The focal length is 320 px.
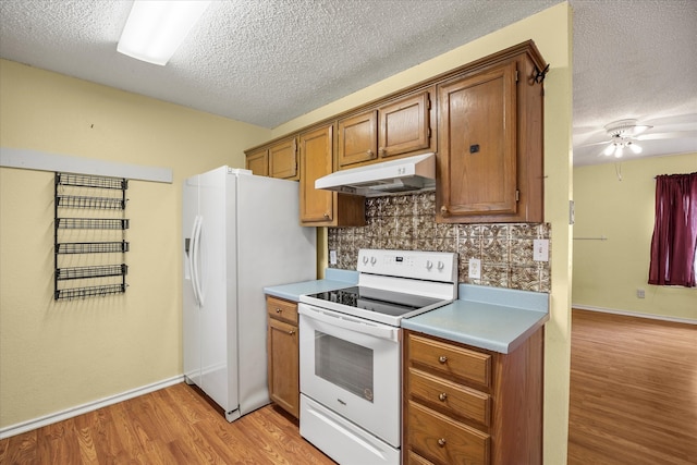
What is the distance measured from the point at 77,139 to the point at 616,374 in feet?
16.5

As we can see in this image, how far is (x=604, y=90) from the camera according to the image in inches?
105

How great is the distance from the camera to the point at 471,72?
166cm

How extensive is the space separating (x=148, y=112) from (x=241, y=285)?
172 cm

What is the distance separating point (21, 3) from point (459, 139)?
233 centimetres

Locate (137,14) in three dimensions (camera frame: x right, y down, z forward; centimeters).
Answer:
(-110, -114, 169)

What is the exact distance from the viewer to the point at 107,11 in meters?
1.69

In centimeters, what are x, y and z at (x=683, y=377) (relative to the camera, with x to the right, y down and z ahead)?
(310, 134, 298)

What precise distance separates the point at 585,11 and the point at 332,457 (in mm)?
2831

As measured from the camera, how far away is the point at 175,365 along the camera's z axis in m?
2.87

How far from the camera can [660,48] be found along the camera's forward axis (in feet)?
6.73

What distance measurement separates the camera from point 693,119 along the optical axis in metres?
3.28

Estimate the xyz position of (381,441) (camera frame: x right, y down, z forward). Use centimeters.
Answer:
(17, 106, 164)

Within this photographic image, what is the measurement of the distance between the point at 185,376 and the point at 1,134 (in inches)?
87.8

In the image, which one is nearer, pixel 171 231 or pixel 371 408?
pixel 371 408

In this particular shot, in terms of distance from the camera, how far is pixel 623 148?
387 cm

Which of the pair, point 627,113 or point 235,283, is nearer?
point 235,283

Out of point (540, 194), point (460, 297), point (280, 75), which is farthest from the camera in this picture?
point (280, 75)

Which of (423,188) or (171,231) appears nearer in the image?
(423,188)

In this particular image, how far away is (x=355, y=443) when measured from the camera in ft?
5.79

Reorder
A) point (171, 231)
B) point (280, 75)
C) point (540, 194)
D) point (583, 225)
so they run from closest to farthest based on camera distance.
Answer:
point (540, 194) < point (280, 75) < point (171, 231) < point (583, 225)

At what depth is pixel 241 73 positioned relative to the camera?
2355 millimetres

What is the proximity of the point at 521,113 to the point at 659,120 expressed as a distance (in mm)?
3073
